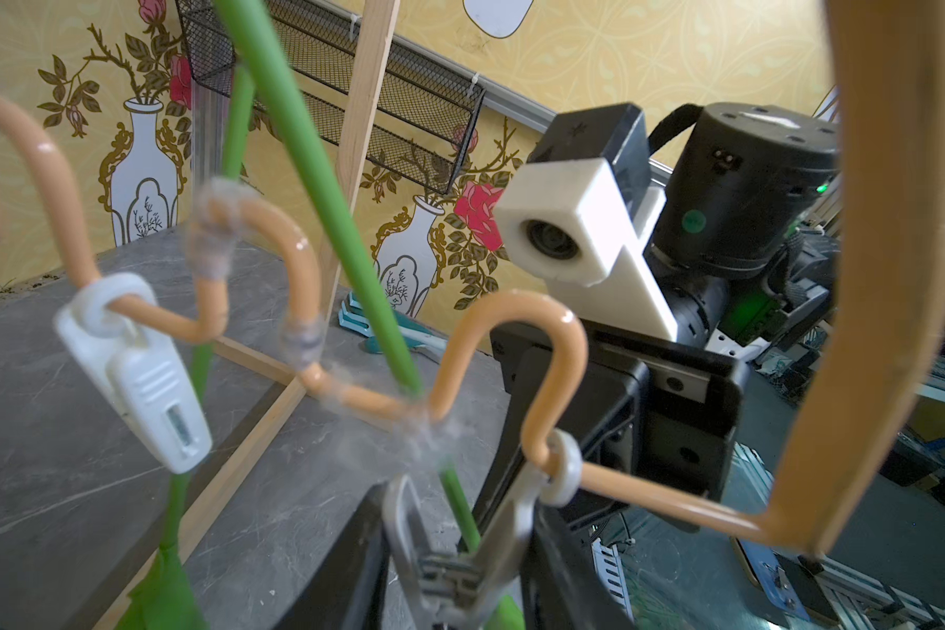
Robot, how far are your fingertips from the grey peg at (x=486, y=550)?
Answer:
0.015 metres
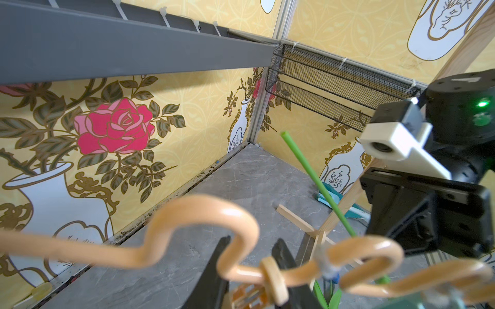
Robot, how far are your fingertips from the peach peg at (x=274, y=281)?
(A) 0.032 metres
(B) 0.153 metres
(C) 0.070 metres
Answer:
A
